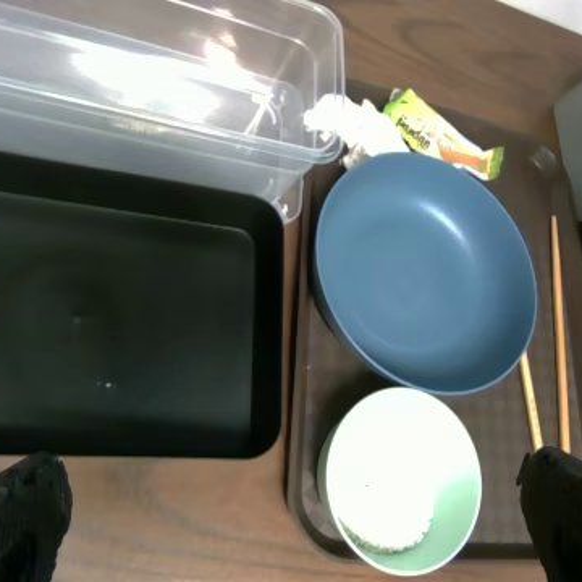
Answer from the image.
**Question:** Robot, is the bowl at (422, 261) under 26 centimetres from your finger tips? Yes or no?
**Answer:** no

**Question:** Can you confirm the black tray at (37, 314) lies to the right of the end effector? Yes or no?
**Answer:** no

**Question:** Estimate the distance from the camera to the black tray at (37, 314). Measure in cm. No need to be exact. Spell it out.
**Answer:** thirty-five centimetres

